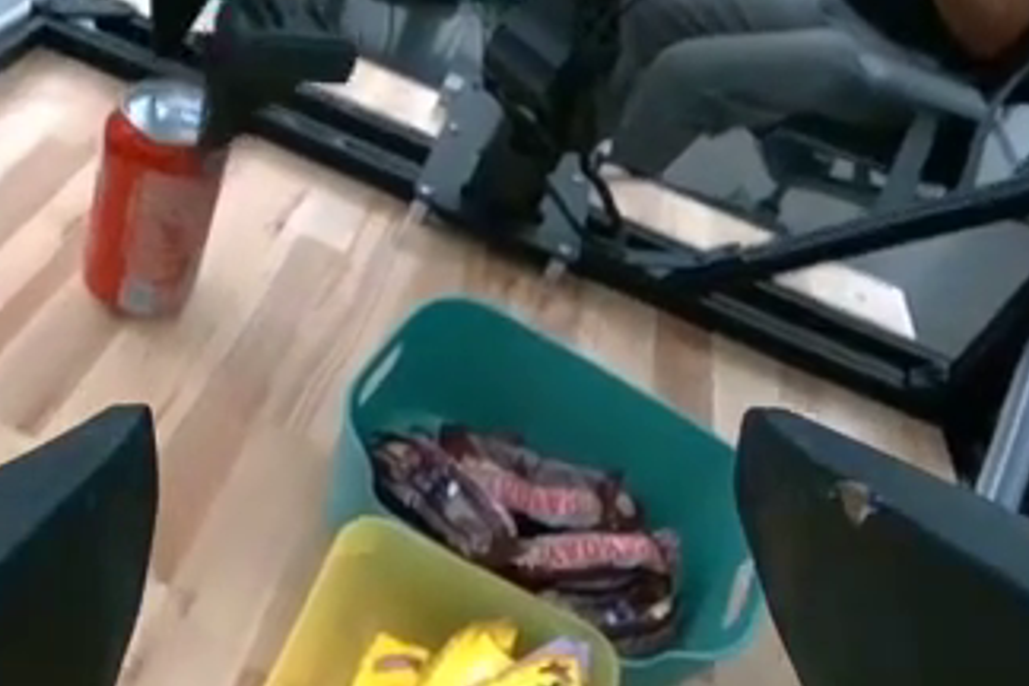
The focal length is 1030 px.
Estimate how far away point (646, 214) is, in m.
0.835
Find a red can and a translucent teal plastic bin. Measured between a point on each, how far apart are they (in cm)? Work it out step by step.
Red can: at (157, 176), depth ≈ 52.2 cm
Translucent teal plastic bin: at (468, 369), depth ≈ 56.8 cm
Gap in the image plane ≈ 19.2 cm
Depth gap = 56.8 - 52.2 = 4.6 cm
Distance = √(gap in the image plane² + depth gap²) = √(19.2² + 4.6²) = 19.7 cm
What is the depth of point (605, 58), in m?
0.667
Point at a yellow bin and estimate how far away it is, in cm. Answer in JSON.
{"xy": [398, 589], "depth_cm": 44.6}
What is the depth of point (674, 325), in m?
0.751
